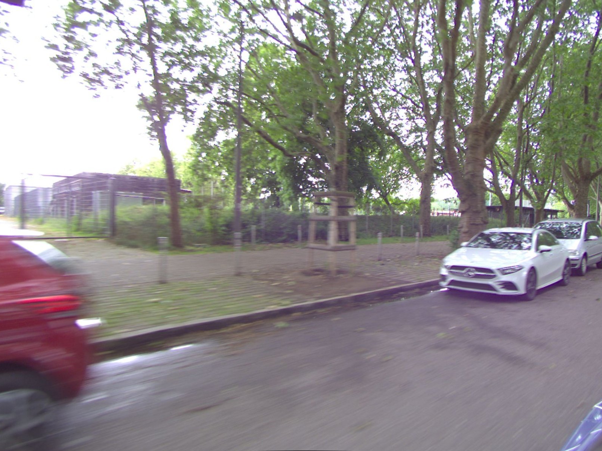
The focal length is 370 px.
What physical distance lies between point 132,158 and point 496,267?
72026 millimetres

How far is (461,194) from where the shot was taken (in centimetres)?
1360

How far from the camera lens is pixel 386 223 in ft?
91.9

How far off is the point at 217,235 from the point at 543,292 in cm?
1189

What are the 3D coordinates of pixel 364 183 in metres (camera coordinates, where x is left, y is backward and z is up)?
(-4.90, -29.12, 3.20)

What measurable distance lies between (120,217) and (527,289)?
1492 cm

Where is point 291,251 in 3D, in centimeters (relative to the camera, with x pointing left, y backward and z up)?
(36, -1377, -94)

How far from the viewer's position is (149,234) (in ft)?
46.9

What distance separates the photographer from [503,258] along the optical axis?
7460 mm

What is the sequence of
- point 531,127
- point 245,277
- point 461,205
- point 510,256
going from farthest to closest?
point 531,127 > point 461,205 > point 245,277 > point 510,256

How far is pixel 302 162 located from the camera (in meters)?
26.6

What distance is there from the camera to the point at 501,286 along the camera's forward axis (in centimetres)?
729

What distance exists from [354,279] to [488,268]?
2718 mm

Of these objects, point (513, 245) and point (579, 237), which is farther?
point (579, 237)

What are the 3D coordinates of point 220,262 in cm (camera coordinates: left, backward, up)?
(228, -1063, -102)

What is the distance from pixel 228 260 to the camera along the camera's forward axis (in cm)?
1104

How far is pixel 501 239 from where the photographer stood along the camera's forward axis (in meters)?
9.67

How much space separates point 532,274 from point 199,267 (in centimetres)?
765

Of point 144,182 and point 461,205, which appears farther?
point 144,182

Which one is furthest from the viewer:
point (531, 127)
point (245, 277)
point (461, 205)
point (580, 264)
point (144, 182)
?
point (531, 127)

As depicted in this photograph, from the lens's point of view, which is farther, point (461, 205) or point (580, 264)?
point (461, 205)

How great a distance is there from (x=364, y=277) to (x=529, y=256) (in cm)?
339

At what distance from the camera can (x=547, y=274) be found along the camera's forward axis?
821cm
